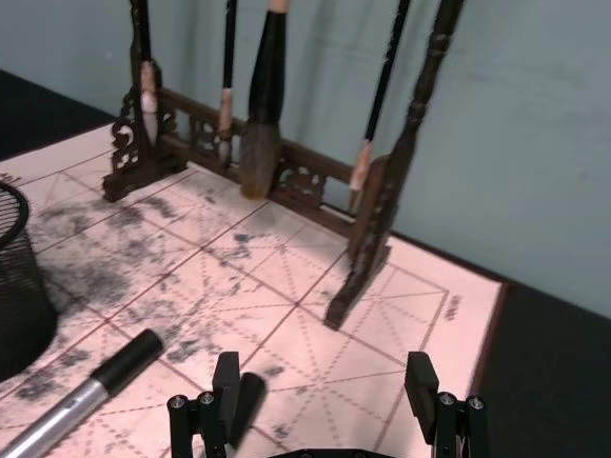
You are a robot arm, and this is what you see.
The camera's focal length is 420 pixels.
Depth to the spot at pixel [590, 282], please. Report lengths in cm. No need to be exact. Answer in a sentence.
Relative to the camera, the spot at pixel [590, 282] sits at a depth of 37 cm.
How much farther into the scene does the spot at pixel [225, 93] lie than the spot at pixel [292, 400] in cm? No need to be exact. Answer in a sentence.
How much farther the spot at pixel [225, 93] is than the spot at pixel [292, 400] from the camera: 7 cm.
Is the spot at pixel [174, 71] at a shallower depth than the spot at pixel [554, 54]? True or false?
false
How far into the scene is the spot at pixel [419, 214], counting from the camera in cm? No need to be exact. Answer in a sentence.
The spot at pixel [419, 214] lies at roughly 42 cm from the camera.
